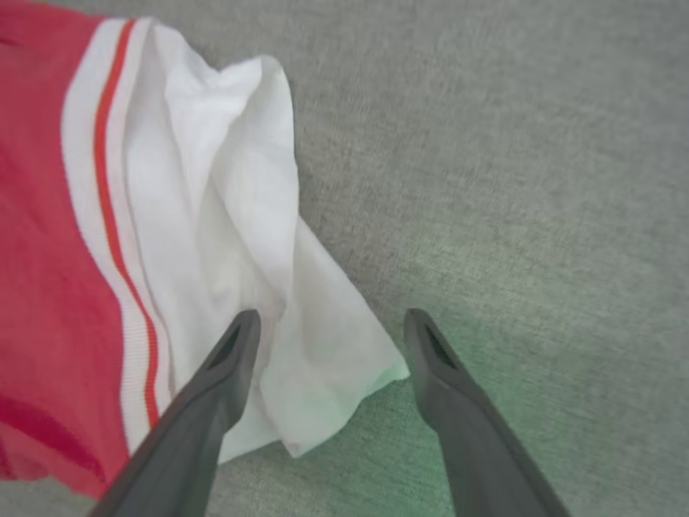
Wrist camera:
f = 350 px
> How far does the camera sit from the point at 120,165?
101 millimetres
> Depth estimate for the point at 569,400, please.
115 millimetres
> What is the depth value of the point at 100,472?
100 millimetres
